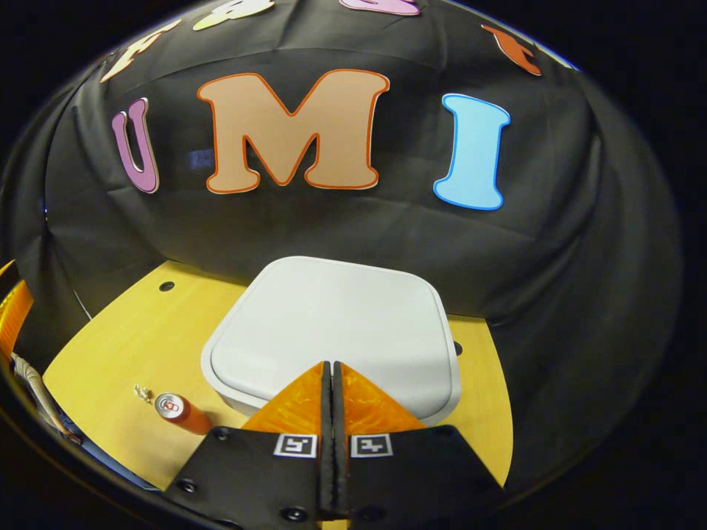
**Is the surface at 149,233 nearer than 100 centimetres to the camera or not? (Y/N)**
Y.

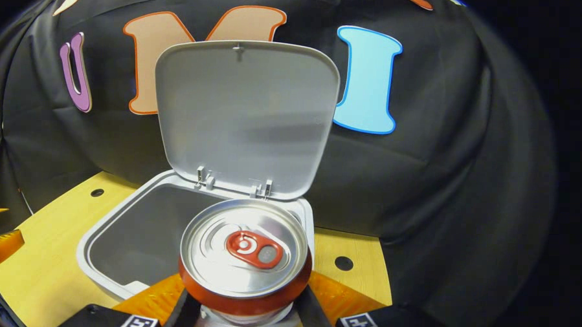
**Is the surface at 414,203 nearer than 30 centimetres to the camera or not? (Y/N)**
N.

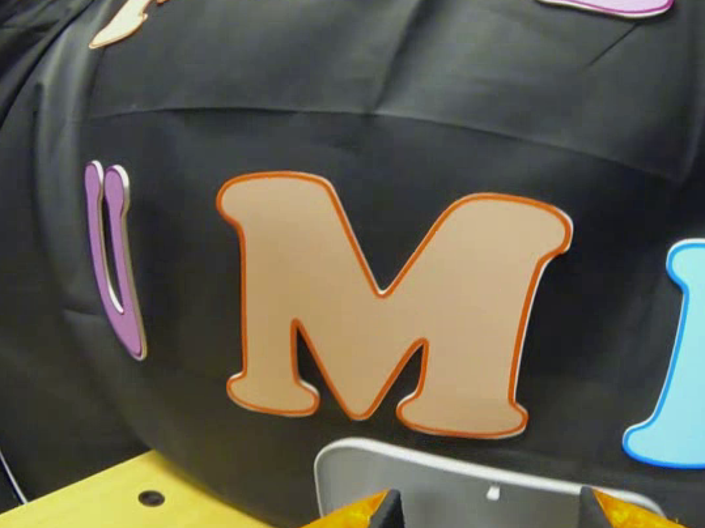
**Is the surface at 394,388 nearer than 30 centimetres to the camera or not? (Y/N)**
N.

